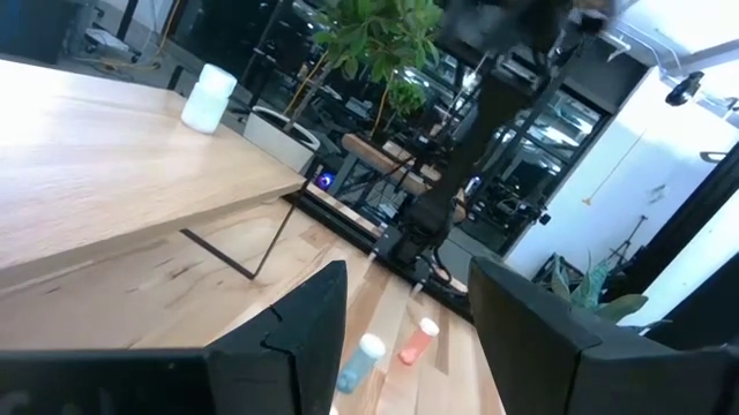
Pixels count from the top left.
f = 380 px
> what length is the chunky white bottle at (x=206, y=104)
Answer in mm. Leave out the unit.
62
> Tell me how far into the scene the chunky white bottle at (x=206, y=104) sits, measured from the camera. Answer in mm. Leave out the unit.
364
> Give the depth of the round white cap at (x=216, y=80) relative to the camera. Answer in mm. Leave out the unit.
358
